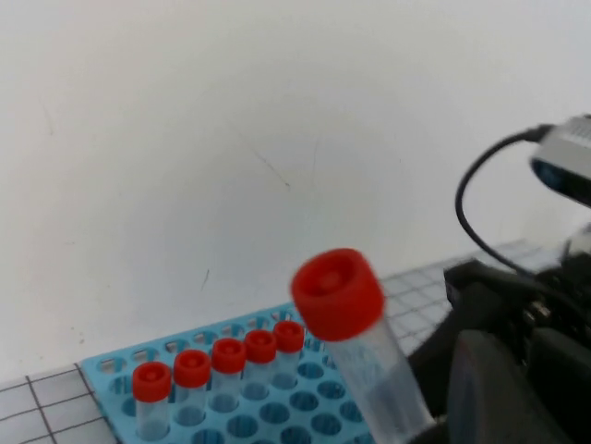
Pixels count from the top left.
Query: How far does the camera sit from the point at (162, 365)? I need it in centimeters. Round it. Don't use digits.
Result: Forty-five centimetres
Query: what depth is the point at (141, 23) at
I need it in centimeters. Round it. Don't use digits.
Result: Fifty-one centimetres
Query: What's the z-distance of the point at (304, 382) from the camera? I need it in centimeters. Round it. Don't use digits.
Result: Fifty-three centimetres
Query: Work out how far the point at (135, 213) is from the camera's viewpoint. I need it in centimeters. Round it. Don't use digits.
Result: Fifty-eight centimetres
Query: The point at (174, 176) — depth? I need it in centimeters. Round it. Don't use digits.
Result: Fifty-nine centimetres
